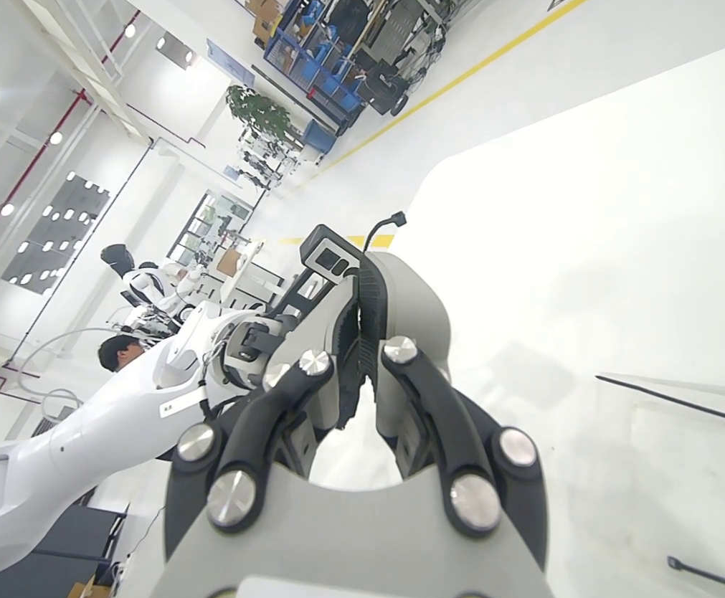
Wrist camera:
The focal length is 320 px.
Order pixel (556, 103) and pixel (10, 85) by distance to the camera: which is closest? pixel (556, 103)
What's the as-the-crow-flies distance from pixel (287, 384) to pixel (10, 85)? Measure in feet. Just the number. 21.2
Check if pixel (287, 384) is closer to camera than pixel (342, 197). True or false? true
